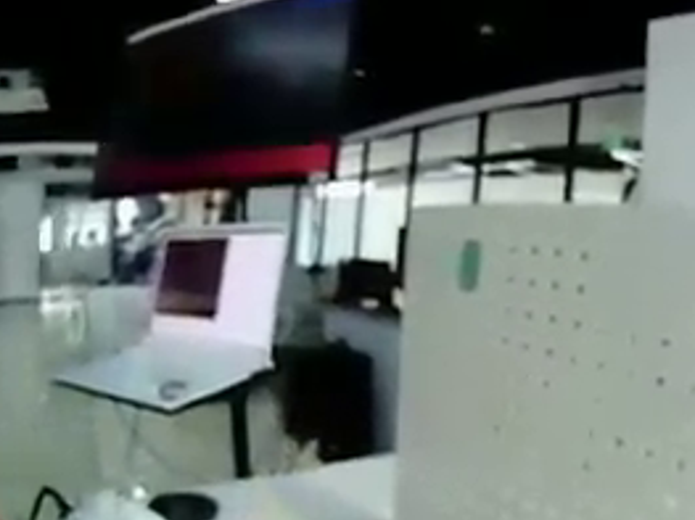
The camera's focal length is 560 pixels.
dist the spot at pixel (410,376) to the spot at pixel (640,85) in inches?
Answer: Roughly 149.1 inches.
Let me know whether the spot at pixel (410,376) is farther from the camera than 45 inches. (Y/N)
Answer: N.
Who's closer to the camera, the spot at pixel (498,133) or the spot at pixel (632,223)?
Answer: The spot at pixel (632,223).
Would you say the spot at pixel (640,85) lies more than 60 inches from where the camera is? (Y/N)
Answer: Y.
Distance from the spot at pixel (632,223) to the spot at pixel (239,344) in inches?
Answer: Roughly 30.0 inches.
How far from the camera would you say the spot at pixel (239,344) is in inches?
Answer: Roughly 38.5 inches.
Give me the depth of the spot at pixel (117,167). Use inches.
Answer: Roughly 41.5 inches.
